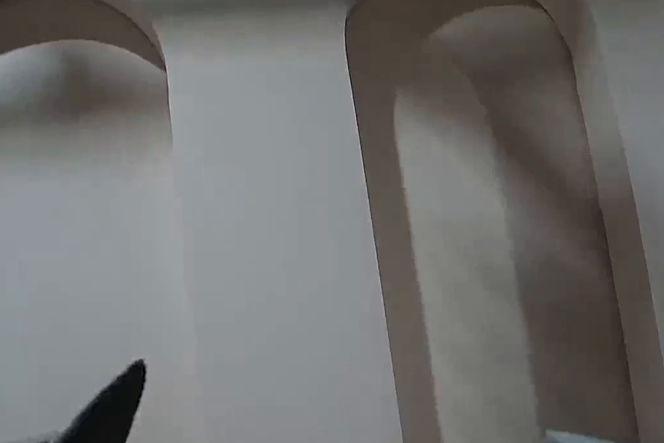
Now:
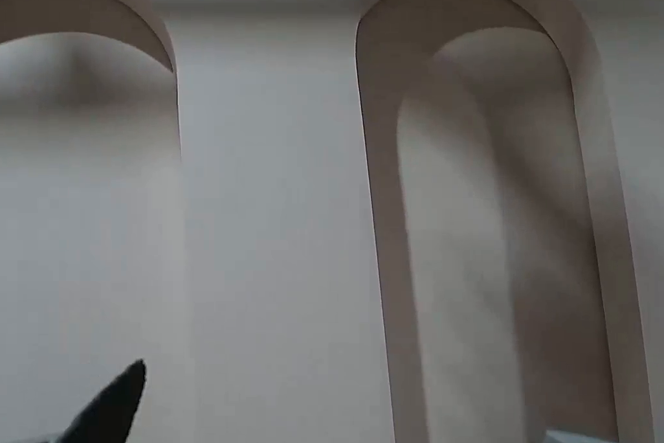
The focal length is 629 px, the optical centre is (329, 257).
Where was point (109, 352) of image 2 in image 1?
[112, 354]
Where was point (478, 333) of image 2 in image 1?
[485, 318]
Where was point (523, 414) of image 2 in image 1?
[534, 399]
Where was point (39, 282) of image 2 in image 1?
[44, 287]
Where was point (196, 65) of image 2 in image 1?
[187, 64]
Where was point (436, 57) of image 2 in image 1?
[430, 41]
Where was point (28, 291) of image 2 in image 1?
[34, 297]
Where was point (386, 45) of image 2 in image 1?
[378, 32]
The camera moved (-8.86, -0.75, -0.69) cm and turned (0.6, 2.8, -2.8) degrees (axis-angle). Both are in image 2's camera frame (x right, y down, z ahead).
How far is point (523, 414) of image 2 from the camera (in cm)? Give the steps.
Match in image 1: (534, 399)
Lens distortion: small
With the camera's turn undone = (534, 399) rotated by (-0.6, -2.8, 2.8) degrees = (494, 413)
Disparity in x = 494 - 523 = -29 px
Pixels from centre = 494 - 329 = 165 px
Depth = (focal length * move right - pixels from centre * move ahead) / disparity = (629 * (-8.86) - 165 * (-0.69)) / (-29) = (-5572.94 - (-113.85)) / (-29) = -5459.09 / (-29) = 188.2 cm
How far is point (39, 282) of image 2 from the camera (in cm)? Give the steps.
Match in image 1: (44, 287)
Lens distortion: too large to triangulate
Depth by eye: about 168.2 cm
